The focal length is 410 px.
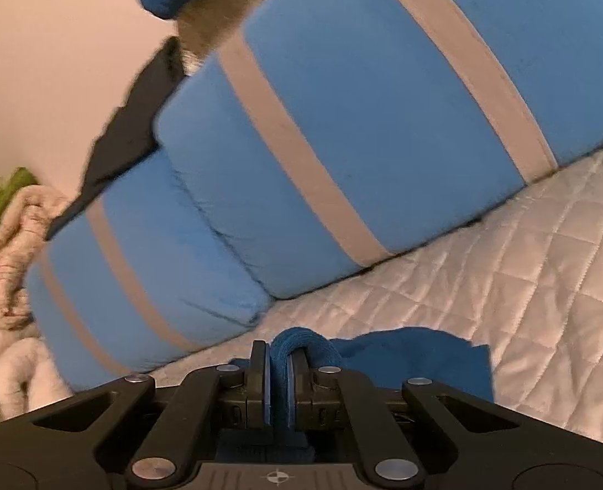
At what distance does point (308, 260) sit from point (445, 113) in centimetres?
25.4

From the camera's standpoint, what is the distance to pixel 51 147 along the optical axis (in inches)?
38.20

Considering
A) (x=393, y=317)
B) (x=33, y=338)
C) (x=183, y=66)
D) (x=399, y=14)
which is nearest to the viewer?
(x=399, y=14)

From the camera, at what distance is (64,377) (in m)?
0.812

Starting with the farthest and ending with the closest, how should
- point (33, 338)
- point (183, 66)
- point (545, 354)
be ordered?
point (33, 338), point (183, 66), point (545, 354)

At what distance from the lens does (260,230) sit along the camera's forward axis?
20.97 inches

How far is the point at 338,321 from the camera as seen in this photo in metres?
0.496

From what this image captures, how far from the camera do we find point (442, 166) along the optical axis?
15.77 inches

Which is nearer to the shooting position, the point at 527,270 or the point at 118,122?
the point at 527,270

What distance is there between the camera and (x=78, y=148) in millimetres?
956

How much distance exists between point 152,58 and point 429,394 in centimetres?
69.8

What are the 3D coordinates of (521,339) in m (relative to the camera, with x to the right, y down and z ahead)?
(0.178, 0.075, 0.293)

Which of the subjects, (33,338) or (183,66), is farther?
(33,338)

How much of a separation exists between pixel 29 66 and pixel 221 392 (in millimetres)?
1108

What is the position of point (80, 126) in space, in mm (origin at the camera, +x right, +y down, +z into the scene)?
(-553, -301, 910)

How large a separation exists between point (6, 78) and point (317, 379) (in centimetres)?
120.1

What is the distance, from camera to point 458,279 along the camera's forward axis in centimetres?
38.7

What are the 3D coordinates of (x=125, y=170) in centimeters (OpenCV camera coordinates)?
(-28.8, -12.4, 62.8)

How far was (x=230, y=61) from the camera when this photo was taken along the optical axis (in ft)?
1.492

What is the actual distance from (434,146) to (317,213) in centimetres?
15.8

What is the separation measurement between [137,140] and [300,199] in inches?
11.60

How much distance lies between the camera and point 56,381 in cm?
79.4
